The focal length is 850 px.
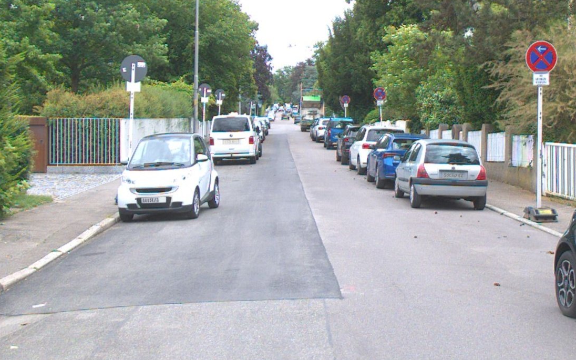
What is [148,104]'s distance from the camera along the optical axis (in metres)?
33.6

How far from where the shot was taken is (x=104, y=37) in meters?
40.0

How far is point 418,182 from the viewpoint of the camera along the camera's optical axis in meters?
17.7

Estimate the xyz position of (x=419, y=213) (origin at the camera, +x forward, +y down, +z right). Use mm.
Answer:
(16796, 637, 2616)

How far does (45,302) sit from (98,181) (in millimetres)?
16226

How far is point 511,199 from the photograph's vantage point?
20.2 meters

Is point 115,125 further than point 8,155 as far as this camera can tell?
Yes

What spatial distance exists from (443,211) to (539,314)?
9.55 m

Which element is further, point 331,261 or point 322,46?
point 322,46

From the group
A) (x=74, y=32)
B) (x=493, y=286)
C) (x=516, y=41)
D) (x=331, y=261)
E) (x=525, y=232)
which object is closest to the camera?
(x=493, y=286)

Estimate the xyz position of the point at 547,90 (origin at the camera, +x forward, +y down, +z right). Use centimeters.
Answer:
(2149, -218, 670)

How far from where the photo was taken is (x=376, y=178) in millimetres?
27286

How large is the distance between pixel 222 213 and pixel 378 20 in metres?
43.2

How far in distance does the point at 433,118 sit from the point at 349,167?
213 inches

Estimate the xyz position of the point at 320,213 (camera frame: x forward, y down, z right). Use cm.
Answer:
(1611, 60, 62)

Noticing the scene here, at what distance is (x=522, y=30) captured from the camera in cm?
2328

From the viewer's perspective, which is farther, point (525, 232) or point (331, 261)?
point (525, 232)

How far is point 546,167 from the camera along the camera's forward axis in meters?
20.9

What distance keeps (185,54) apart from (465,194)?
36.7 metres

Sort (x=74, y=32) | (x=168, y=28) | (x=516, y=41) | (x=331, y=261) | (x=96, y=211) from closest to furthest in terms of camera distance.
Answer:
(x=331, y=261), (x=96, y=211), (x=516, y=41), (x=74, y=32), (x=168, y=28)

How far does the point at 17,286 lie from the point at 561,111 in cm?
1483

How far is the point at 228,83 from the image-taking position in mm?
56252

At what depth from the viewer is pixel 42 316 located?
8157 mm
